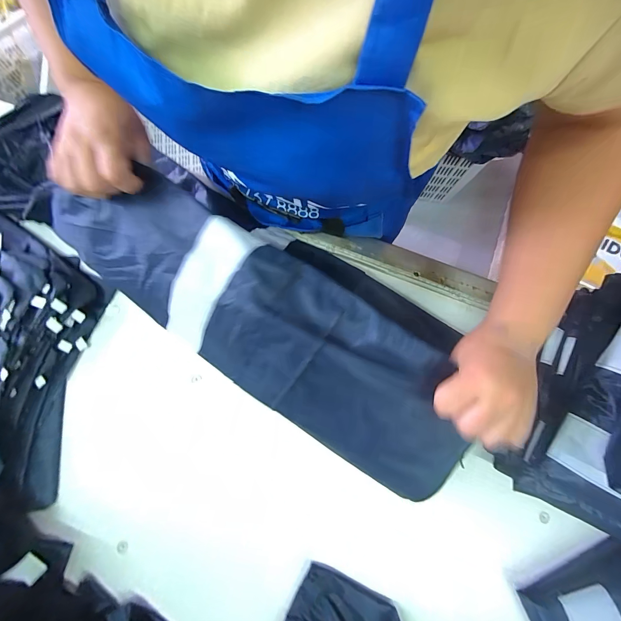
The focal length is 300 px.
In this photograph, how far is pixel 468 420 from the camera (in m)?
0.26

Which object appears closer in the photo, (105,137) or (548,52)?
(548,52)

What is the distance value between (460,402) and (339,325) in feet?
0.41

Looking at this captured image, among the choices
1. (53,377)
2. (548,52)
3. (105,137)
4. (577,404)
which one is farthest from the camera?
(53,377)

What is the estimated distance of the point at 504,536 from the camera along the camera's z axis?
397 millimetres

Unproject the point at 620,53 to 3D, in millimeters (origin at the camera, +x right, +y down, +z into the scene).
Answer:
(150, -125, 142)

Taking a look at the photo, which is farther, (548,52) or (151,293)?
(151,293)

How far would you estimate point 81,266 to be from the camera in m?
0.45

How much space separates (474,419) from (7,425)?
0.54 meters

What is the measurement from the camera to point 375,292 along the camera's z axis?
1.303 feet

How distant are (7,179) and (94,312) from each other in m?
0.23

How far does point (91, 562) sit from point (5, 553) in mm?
89

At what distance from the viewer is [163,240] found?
1.024 ft

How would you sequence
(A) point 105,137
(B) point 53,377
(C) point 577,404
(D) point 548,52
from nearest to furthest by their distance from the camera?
(D) point 548,52
(A) point 105,137
(C) point 577,404
(B) point 53,377

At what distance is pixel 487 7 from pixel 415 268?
1.165 feet

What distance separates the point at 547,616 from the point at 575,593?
4.3 cm

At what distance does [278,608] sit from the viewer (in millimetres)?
365

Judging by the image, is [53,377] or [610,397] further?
[53,377]

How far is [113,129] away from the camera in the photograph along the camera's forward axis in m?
0.29

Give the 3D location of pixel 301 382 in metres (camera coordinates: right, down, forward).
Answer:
(-0.008, 0.073, 0.308)

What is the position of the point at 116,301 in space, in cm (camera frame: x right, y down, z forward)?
(-28.2, -1.4, 44.9)

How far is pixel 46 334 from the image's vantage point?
0.41 metres

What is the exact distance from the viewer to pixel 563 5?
12.1 cm
